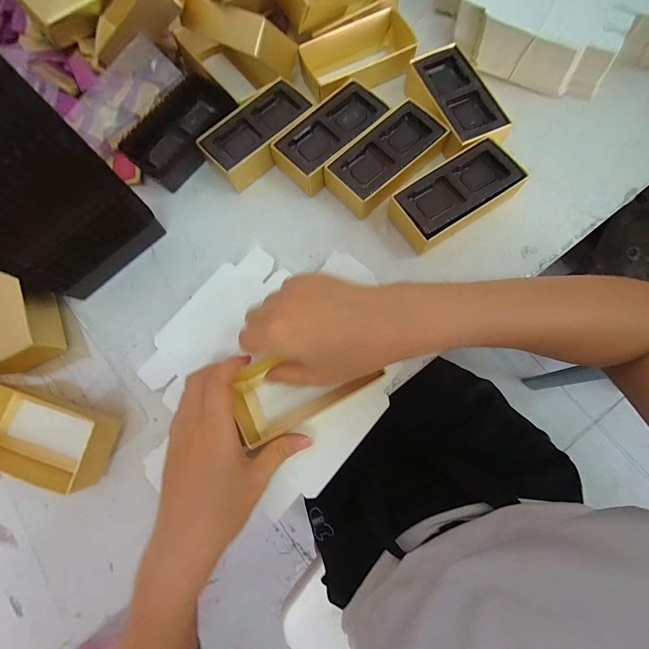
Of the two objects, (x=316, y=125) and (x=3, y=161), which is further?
(x=316, y=125)

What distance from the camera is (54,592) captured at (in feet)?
0.821

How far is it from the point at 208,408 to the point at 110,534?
0.161m

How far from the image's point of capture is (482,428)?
1.308 feet

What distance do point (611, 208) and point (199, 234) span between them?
40.8cm

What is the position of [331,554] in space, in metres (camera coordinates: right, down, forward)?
(0.010, 0.320, 0.434)

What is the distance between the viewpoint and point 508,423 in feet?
1.343

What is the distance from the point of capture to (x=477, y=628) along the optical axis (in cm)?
20.9

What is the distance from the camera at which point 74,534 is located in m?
0.261

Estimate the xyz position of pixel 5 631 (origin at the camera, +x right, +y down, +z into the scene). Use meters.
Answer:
(-0.249, 0.240, 0.244)

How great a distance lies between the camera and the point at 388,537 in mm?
336

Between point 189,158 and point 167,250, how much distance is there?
0.097m

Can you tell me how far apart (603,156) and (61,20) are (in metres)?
0.578

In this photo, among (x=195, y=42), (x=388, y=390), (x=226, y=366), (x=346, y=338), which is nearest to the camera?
(x=346, y=338)

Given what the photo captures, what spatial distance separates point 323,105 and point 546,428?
105.5cm

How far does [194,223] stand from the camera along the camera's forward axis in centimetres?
32.5

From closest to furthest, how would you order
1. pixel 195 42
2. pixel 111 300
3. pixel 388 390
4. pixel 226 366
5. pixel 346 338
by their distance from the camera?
pixel 346 338 < pixel 226 366 < pixel 388 390 < pixel 111 300 < pixel 195 42

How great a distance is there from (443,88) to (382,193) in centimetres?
12.6

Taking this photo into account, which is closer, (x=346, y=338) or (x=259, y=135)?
(x=346, y=338)

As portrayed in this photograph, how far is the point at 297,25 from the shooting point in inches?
12.81

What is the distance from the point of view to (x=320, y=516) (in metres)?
0.441

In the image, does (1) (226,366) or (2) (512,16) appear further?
(2) (512,16)

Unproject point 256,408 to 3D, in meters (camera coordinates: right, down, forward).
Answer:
(-0.057, 0.070, 0.261)
